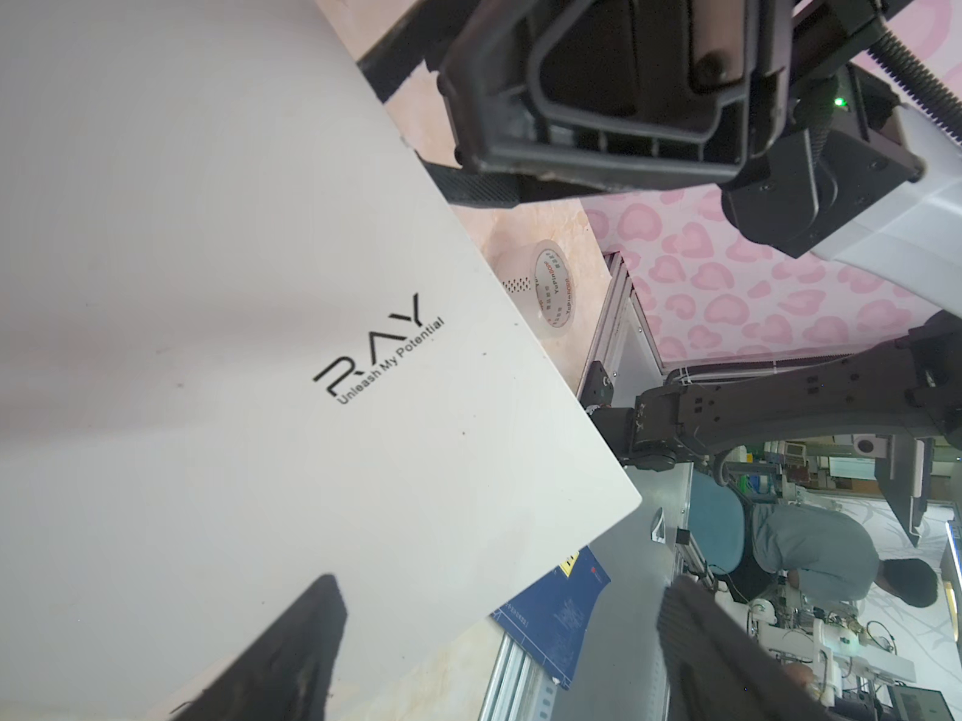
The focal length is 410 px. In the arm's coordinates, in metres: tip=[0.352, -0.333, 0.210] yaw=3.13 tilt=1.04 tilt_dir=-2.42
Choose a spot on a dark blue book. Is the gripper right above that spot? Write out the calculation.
Dark blue book: pixel (546, 614)
Going straight down, the gripper lands at: (291, 536)
Gap right in the picture ≈ 0.323 m
Gap up in the picture ≈ -0.147 m
Picture right, in the arm's axes = (cos(yaw), sin(yaw)) = (cos(3.13), sin(3.13)) = (-1.000, 0.012)
Picture up, in the arm's axes = (-sin(yaw), cos(yaw)) = (-0.012, -1.000)
Move = gap right × picture right + gap up × picture up = 0.323 × (-1.000, 0.012) + (-0.147) × (-0.012, -1.000) = (-0.321, 0.151) m
New position = tip + move = (0.352, -0.333) + (-0.321, 0.151) = (0.031, -0.182) m
Distance to move = √((-0.321)² + 0.151²) = 0.355 m
Lined up (within 0.02 m)? 0.355 ≥ 0.02, so no
